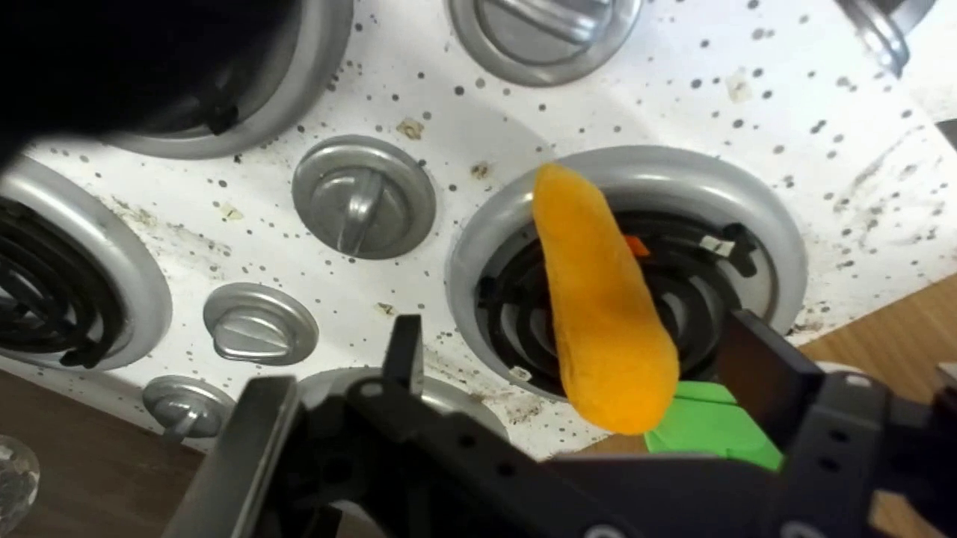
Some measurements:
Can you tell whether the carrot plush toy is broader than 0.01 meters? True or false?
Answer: True.
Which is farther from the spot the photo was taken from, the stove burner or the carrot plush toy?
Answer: stove burner
